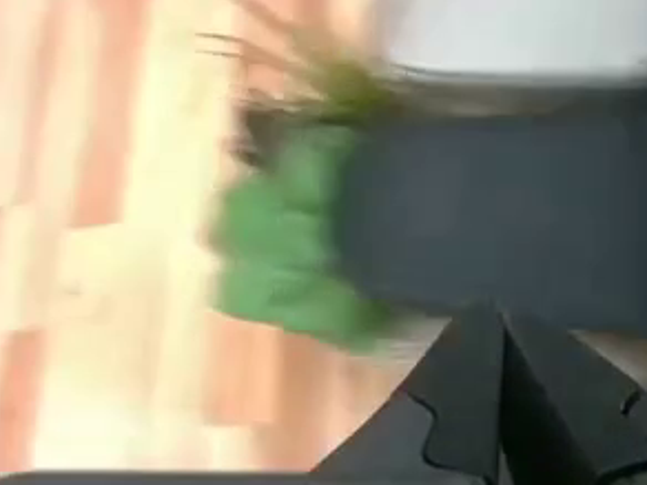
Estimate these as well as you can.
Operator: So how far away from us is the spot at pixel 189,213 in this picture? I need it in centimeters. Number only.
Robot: 53.5
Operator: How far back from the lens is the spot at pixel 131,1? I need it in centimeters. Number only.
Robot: 62.4
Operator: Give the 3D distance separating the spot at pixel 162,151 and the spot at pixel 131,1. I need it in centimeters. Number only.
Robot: 15.5
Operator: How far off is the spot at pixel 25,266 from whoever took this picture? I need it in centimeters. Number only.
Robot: 58.2
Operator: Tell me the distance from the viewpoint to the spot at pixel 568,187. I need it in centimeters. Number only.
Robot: 24.3
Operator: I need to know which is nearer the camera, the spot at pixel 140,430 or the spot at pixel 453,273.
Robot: spot at pixel 453,273
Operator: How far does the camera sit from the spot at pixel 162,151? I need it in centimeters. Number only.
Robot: 56.2
